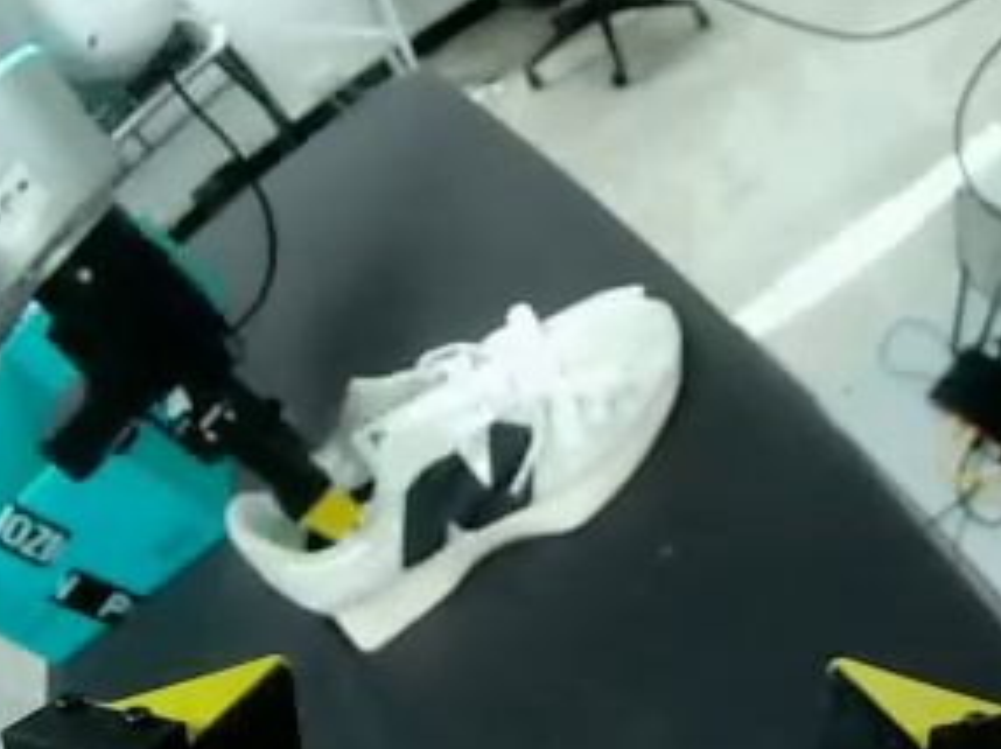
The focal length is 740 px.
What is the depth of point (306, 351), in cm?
67.1
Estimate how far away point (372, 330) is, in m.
0.642
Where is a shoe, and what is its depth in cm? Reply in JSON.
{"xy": [502, 442], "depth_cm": 39.7}
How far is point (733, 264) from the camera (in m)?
1.580
